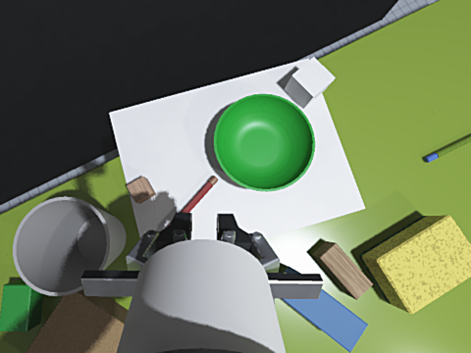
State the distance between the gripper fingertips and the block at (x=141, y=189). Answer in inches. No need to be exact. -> About 7 inches
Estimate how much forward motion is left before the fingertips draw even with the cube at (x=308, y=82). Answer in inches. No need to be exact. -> About 8 inches
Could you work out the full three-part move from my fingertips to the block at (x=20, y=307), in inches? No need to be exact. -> 8 inches to the left, 6 inches down, 3 inches forward
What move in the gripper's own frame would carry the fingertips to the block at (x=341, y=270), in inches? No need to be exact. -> 6 inches to the right, 5 inches down, 3 inches forward
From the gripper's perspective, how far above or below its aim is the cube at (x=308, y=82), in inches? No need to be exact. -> 2 inches up
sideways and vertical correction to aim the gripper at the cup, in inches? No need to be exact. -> 6 inches to the left, 4 inches down
